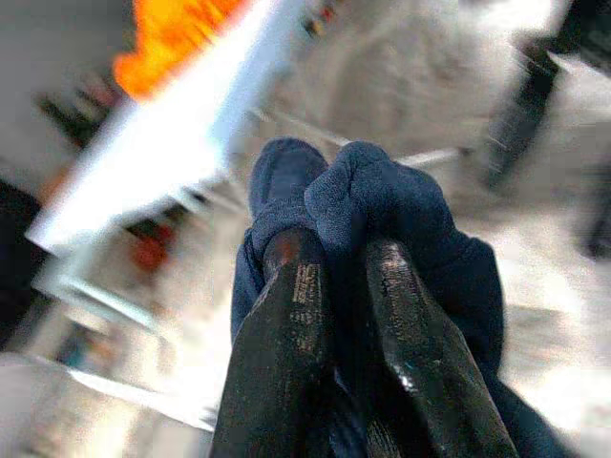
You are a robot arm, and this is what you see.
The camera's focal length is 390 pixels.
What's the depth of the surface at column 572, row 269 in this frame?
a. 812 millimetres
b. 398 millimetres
a. 812 millimetres
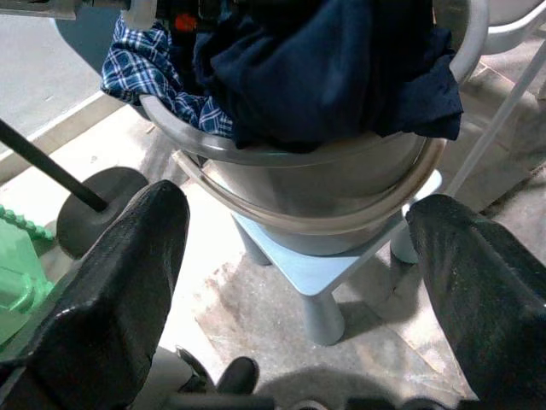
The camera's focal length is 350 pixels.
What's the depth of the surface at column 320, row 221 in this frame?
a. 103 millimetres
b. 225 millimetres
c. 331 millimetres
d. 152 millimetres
c. 331 millimetres
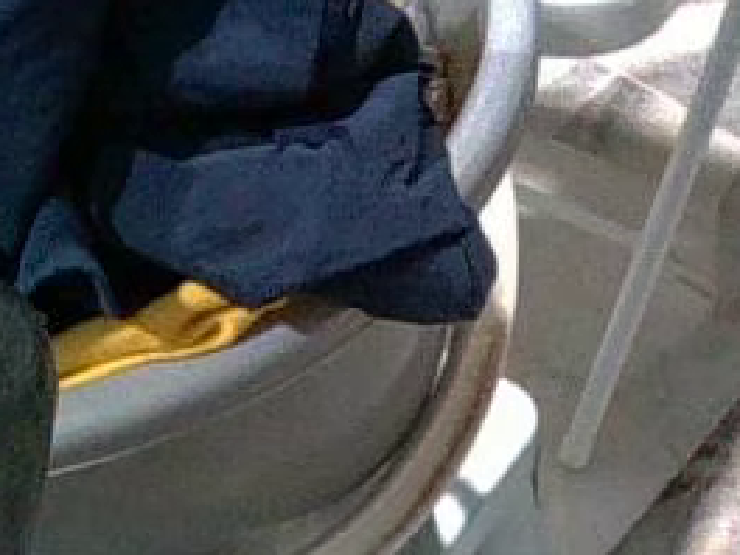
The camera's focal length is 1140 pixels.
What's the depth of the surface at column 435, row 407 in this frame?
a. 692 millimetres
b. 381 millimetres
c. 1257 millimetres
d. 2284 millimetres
b. 381 millimetres
